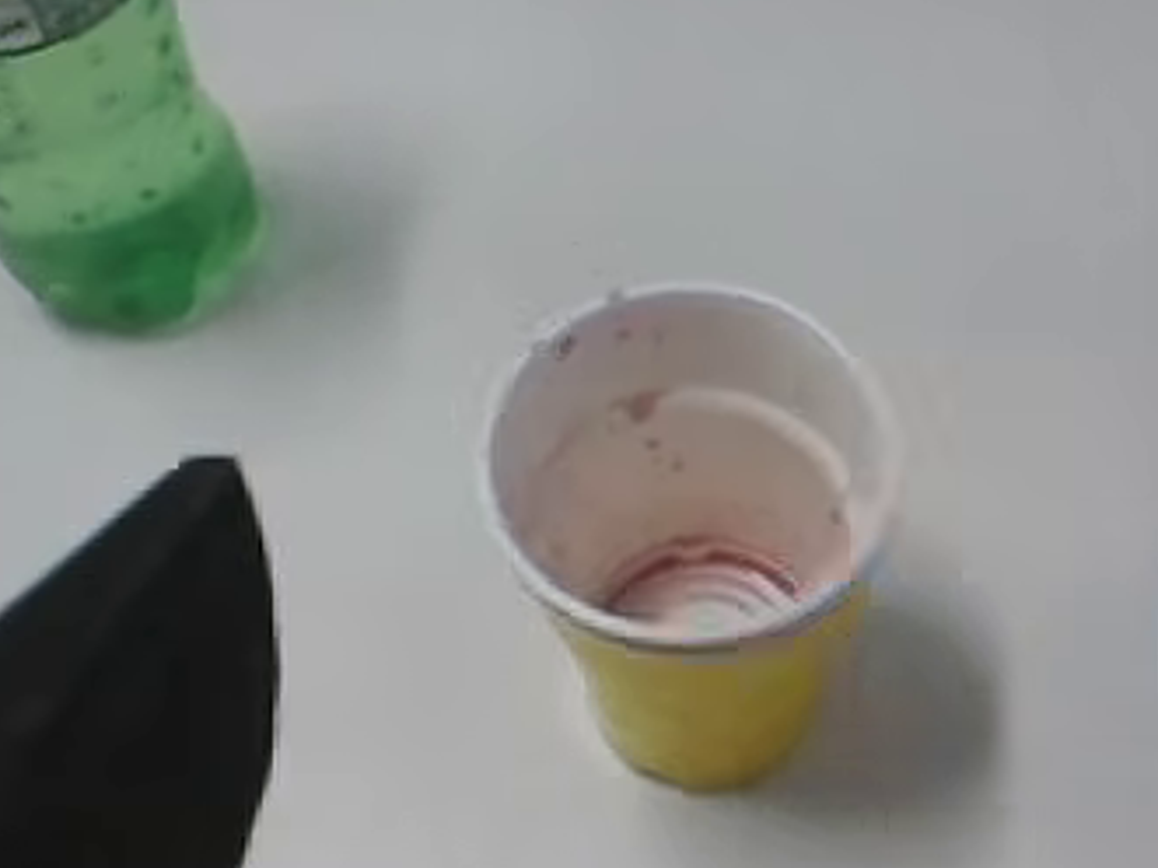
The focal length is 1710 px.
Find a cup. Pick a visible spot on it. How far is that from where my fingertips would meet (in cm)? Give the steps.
Where the fingertips would meet: pixel (729, 597), depth ≈ 12.1 cm
Cup: pixel (687, 456), depth ≈ 33.7 cm
Ahead = object depth − fingertip depth = 33.7 − 12.1 = 21.6 cm
Right of the fingertips ≈ -1.0 cm
Down from the fingertips ≈ 1.8 cm
Total distance = √(ahead² + right² + down²) = √(21.6² + (-1.0)² + 1.8²) = 21.7 cm
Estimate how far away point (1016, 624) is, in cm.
35.8
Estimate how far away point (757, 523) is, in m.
0.345
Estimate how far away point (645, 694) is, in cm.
29.4
